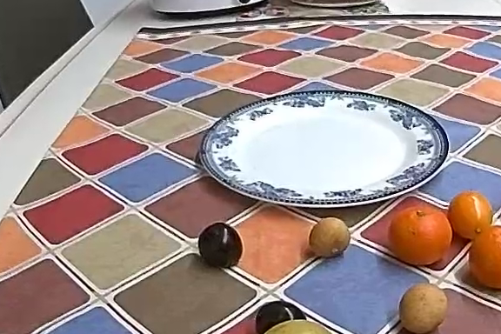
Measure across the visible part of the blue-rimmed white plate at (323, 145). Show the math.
Physical size ~ 21.8 cm
Edges: (200, 148), (448, 148)
Size in pixels = 448 - 200 = 248 px
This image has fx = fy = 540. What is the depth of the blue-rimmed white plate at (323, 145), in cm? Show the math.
Depth = focal length * physical size / size in pixels = 540 * 21.8 / 248 = 47.5 cm
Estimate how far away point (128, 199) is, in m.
0.435
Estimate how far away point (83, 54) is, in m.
0.845
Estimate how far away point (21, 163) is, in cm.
51.0
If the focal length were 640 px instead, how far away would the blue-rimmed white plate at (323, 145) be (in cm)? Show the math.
Depth = focal length * physical size / size in pixels = 640 * 21.8 / 248 = 56.3 cm
